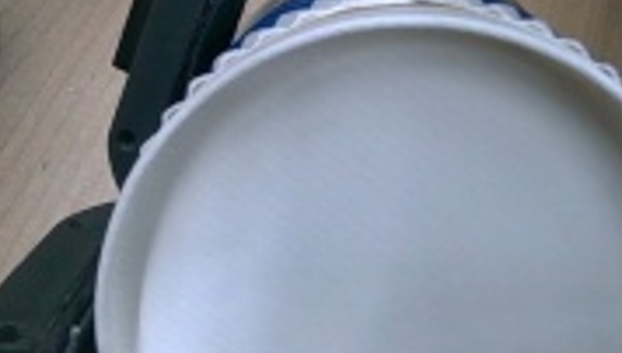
distance from camera to the surface at [417, 75]? A rough figure will do. -> 7 centimeters
What's the as-the-crow-flies distance from the surface at [281, 330] to the surface at [400, 183]? A rough figure will do. -> 2 centimeters
The surface at [400, 183]: less than 10 centimeters from camera? Answer yes or no. -> yes
